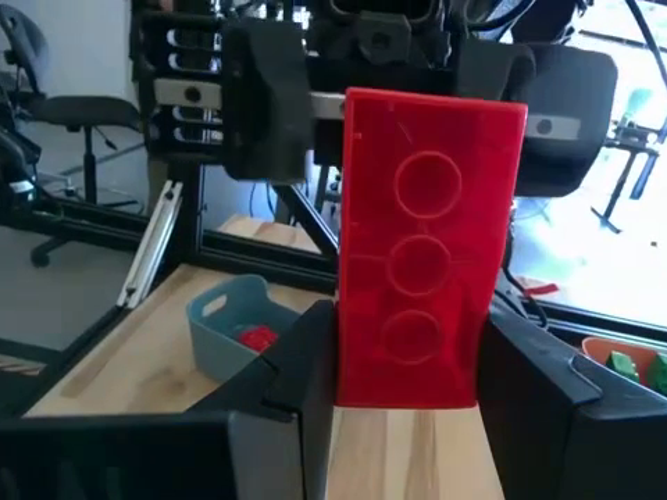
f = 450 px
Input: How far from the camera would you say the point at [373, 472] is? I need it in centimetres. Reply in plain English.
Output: The point at [373, 472] lies at roughly 34.7 centimetres from the camera.
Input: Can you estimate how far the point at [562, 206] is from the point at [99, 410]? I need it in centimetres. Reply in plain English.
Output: Between the point at [99, 410] and the point at [562, 206], the distance is 426.2 centimetres.
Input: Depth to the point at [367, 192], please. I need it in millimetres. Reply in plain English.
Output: From the lens, the point at [367, 192] is about 84 millimetres away.
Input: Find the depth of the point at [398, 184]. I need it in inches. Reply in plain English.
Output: The camera is separated from the point at [398, 184] by 3.3 inches.
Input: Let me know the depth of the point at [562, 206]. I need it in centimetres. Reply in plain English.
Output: In this image, the depth of the point at [562, 206] is roughly 394.2 centimetres.
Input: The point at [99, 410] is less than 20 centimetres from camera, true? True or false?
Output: false
